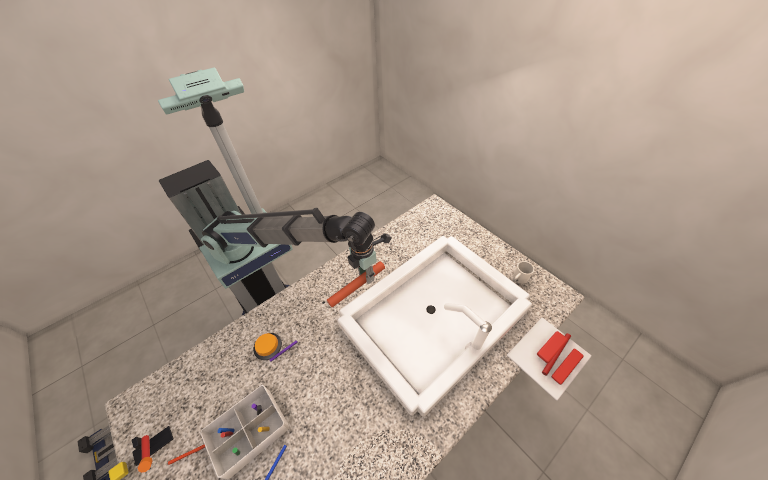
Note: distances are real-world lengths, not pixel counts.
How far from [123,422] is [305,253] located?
1.650m

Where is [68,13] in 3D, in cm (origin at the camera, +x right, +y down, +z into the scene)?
(-151.2, -108.6, 150.6)

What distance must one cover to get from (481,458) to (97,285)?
284.9 cm

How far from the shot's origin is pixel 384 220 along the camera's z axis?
2.857m

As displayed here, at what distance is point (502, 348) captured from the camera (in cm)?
121.5

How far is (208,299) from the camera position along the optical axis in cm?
237.3

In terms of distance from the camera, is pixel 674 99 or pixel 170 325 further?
pixel 170 325

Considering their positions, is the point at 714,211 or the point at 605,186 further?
the point at 605,186

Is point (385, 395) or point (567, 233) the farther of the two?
point (567, 233)

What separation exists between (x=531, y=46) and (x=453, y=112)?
727 mm

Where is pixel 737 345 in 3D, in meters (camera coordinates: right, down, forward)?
(1.909, 0.570, 1.697)

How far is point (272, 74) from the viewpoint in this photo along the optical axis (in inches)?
89.42

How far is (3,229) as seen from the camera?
5.922ft

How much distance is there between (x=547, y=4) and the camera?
157.6cm

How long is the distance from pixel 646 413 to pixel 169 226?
134.02 inches

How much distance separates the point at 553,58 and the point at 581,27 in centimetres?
17.8

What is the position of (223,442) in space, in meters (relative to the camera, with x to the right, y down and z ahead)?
(-0.530, 0.668, 1.037)

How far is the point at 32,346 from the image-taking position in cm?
217.1

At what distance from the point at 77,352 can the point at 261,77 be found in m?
2.272

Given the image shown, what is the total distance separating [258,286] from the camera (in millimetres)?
1898

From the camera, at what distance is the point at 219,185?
4.534ft

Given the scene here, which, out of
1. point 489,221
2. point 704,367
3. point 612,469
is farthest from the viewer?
point 489,221

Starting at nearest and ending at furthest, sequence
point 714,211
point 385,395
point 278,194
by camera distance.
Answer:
point 385,395, point 714,211, point 278,194
